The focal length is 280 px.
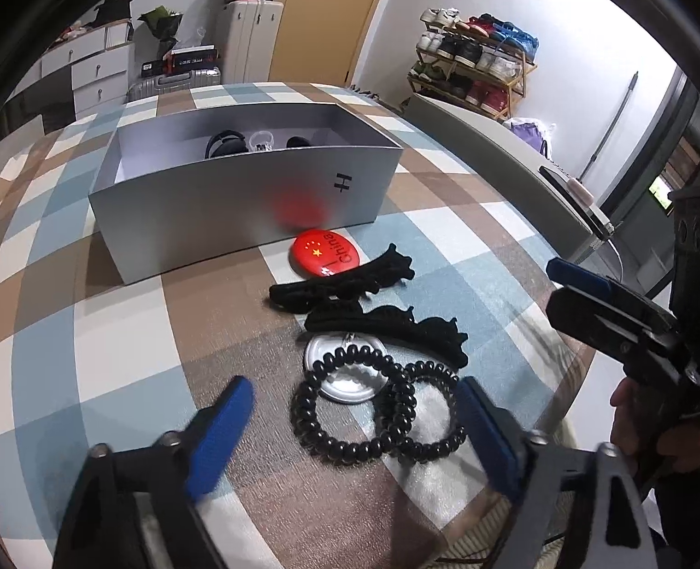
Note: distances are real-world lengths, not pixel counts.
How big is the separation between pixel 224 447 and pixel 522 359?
185mm

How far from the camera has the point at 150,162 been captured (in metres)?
0.159

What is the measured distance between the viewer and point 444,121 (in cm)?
43.5

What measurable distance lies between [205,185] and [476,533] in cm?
21.5

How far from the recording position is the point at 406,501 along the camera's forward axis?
96 mm

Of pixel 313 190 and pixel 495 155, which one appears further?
pixel 495 155

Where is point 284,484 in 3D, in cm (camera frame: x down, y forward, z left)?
(8.0, 9.2, 2.7)

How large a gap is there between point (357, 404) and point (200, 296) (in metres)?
0.098

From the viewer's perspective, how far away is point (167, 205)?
111 millimetres

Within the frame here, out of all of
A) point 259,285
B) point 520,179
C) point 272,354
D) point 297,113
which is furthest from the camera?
point 520,179

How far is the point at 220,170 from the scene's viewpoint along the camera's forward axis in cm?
11.6

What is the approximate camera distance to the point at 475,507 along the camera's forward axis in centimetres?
9.7

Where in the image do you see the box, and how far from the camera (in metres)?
(243,198), 0.136 metres

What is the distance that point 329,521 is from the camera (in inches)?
3.34

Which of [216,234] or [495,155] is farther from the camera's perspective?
[495,155]

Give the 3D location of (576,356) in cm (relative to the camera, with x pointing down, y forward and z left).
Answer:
(5.9, 18.5, -20.0)

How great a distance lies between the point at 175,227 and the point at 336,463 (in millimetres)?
136

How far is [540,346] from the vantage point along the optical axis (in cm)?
17.9
